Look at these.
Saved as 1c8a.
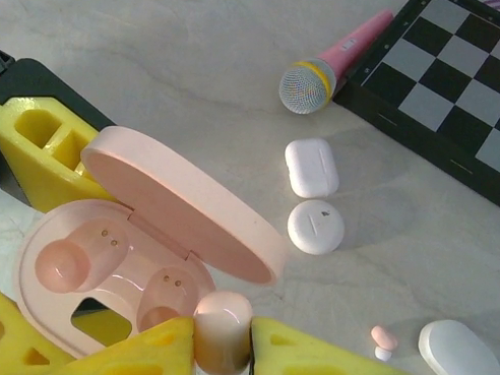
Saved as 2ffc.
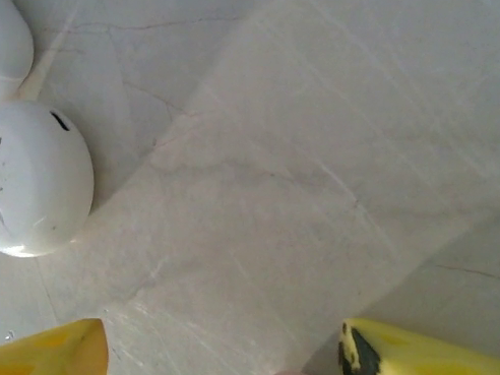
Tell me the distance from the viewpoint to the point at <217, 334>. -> 0.111 m
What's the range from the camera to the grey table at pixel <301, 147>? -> 0.098 m
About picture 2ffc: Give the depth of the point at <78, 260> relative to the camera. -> 0.131 m
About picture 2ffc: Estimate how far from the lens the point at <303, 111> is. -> 0.097 m
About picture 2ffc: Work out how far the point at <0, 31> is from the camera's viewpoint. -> 0.116 m
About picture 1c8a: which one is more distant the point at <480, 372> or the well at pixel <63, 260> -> the point at <480, 372>
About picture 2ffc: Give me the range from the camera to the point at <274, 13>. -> 0.097 m
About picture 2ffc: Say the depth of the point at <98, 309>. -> 0.129 m
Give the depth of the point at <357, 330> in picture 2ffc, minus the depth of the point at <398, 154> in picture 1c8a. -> -0.331 m
